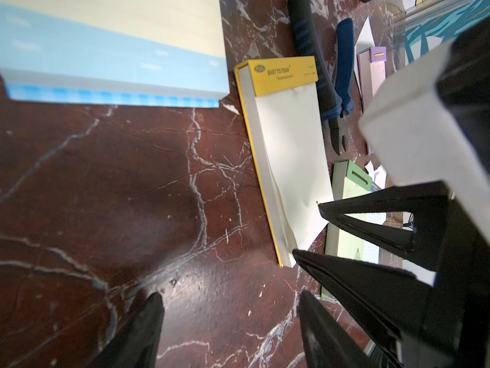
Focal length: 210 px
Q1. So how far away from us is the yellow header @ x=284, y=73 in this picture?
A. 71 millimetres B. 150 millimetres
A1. B.

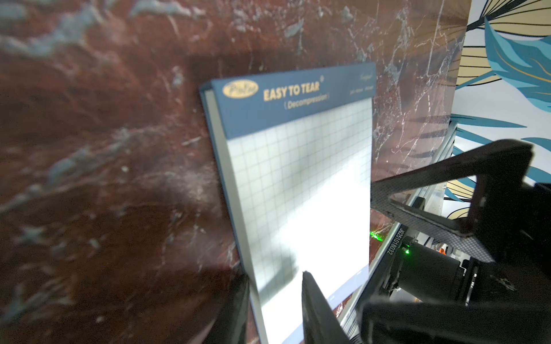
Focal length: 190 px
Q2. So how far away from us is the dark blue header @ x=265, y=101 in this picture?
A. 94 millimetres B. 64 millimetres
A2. B.

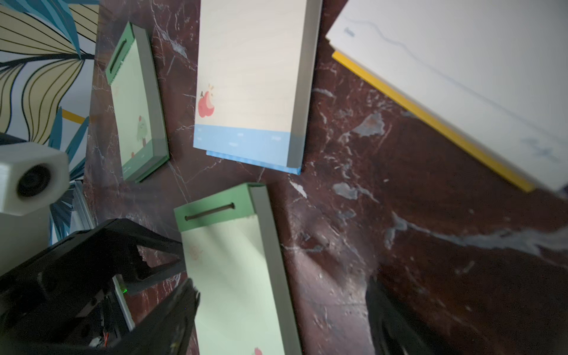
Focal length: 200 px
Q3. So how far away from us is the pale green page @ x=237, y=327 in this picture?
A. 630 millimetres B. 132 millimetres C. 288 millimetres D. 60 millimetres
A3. B.

